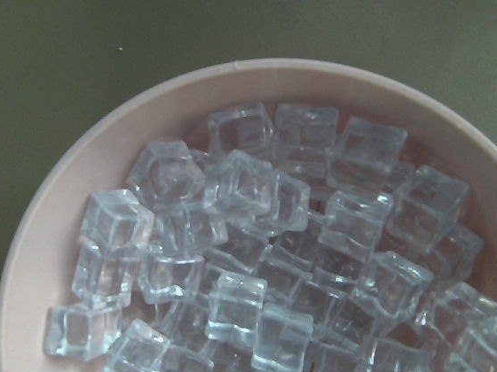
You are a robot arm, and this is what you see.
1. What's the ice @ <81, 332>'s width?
approx. 2.1 cm
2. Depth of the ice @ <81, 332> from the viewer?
approx. 16.9 cm
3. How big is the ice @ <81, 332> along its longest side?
approx. 3.0 cm
